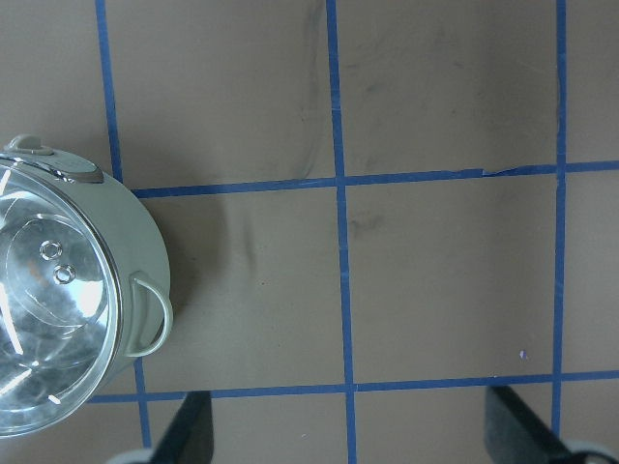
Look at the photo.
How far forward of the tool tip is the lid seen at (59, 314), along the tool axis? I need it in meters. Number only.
0.285
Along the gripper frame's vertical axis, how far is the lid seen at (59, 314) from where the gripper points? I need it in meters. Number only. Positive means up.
-0.051
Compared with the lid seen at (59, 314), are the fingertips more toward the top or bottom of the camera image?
bottom
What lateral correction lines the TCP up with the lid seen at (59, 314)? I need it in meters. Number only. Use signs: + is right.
-0.266
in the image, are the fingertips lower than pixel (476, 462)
no
